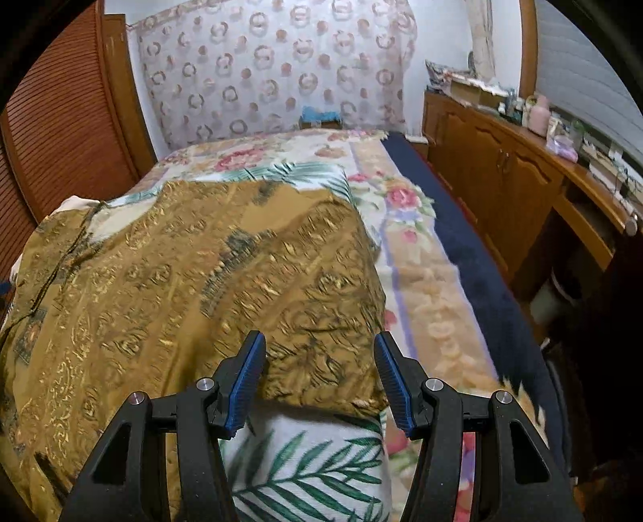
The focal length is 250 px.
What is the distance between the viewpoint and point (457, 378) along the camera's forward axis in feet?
1.23

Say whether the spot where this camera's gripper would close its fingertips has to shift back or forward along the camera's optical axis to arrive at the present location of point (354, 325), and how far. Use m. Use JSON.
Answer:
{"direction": "forward", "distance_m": 0.024}

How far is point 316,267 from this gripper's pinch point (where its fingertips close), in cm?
6.6

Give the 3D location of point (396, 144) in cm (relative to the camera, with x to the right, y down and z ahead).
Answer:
(40.2, -67.1, 112.2)

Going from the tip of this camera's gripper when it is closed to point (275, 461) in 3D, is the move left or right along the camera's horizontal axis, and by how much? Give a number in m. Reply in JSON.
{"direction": "left", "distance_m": 0.024}

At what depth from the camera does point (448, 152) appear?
1.46 meters

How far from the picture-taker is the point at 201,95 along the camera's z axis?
61.14 inches

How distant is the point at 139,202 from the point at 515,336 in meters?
0.77

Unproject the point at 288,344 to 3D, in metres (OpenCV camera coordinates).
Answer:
(-0.017, 0.041, 0.140)

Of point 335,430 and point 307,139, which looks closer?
point 335,430

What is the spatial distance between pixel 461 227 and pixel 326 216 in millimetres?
611

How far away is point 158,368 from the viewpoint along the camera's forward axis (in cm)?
13.0

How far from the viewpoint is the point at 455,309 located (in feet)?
1.54

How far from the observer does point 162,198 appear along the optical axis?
292 millimetres

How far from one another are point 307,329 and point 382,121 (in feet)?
7.06

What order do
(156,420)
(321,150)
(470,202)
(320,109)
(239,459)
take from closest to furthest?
(156,420) → (239,459) → (321,150) → (470,202) → (320,109)

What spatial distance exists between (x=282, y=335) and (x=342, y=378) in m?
0.04

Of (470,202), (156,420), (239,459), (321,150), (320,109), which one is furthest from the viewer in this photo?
(320,109)

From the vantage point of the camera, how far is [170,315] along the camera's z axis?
0.524ft

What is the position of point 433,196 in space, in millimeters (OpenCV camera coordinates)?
(395, -265, 761)

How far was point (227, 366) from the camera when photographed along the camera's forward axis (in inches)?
3.26

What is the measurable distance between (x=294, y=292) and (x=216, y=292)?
55 millimetres

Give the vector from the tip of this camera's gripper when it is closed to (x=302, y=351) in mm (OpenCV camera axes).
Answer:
(-10, 7, 8)

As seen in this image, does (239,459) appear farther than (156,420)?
Yes

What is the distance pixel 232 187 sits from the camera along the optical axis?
0.938ft

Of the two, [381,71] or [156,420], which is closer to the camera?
[156,420]

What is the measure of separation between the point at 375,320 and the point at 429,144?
2124 millimetres
